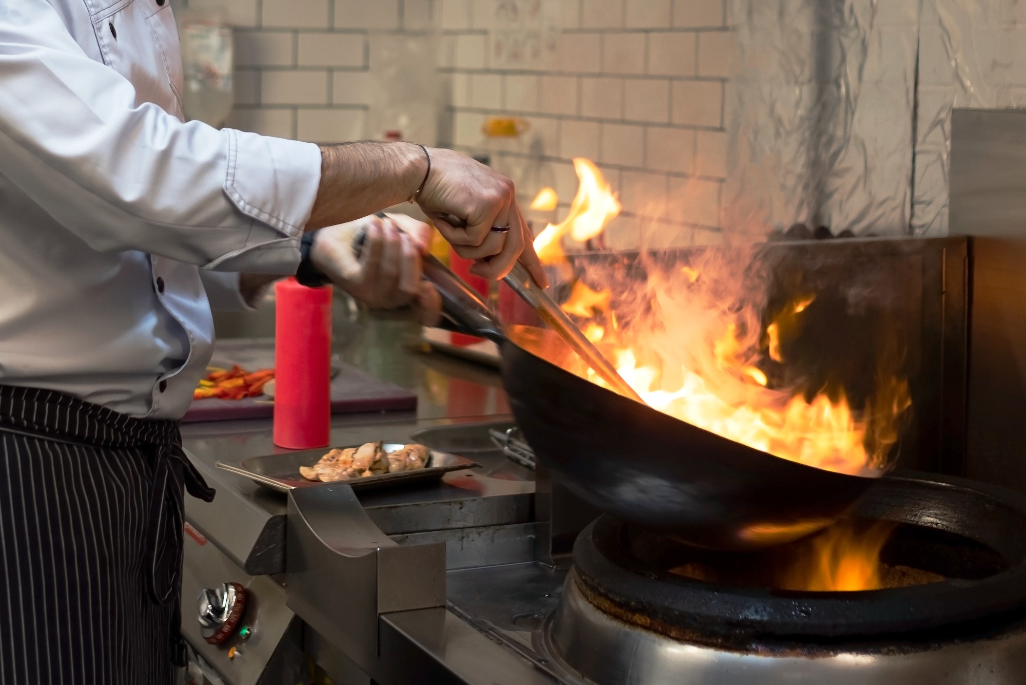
The metal tray @ (291, 463) is how far from the red plastic bottle @ (302, 366) (m)? Format: JSON -> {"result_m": 0.18}
The spot at pixel (186, 249) is how far from the wok @ (645, 444) (m)? Format: JSON -> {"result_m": 0.45}
The spot at pixel (614, 341) is how far from the spot at pixel (919, 328) (m)? Format: JSON -> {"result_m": 0.39}
